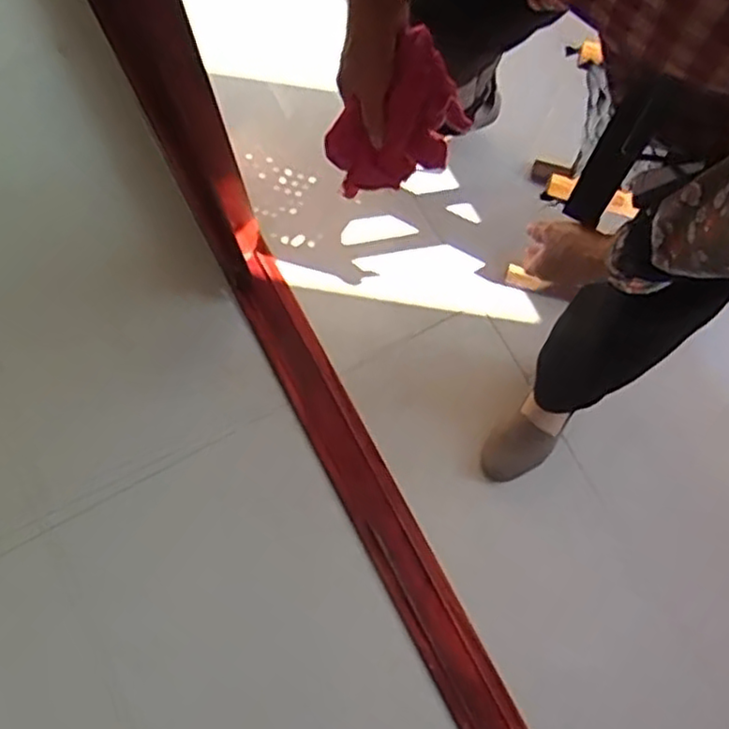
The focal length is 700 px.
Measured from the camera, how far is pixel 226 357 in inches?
51.20

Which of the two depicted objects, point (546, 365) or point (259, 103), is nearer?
point (546, 365)

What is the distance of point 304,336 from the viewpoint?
1172mm

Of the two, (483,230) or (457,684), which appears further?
(483,230)

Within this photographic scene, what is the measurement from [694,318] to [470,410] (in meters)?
0.447

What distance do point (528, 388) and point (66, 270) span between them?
1.225 metres

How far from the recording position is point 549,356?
0.984 metres

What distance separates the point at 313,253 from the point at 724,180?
849 millimetres

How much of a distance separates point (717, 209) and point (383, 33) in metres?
0.289

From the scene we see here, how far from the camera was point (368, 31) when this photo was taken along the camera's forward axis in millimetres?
558

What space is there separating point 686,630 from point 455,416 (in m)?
0.978

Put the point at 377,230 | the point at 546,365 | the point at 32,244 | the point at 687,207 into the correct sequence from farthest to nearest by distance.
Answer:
the point at 32,244 → the point at 377,230 → the point at 546,365 → the point at 687,207

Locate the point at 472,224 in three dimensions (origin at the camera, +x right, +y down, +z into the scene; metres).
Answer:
(0.195, -0.253, 1.259)

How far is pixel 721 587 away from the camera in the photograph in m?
1.710

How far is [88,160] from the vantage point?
6.041 feet

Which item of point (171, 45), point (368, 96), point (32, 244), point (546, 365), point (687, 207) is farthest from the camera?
point (32, 244)

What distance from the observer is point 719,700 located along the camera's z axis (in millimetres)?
1468

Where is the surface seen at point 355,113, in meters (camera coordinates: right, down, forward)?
(-0.008, -0.219, 0.609)

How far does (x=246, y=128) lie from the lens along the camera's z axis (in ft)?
4.166

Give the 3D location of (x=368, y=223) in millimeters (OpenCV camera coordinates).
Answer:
(8, -252, 1248)

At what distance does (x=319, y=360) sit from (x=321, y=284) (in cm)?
14.9

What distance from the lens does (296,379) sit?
114.2cm

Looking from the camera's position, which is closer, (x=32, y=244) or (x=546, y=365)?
(x=546, y=365)
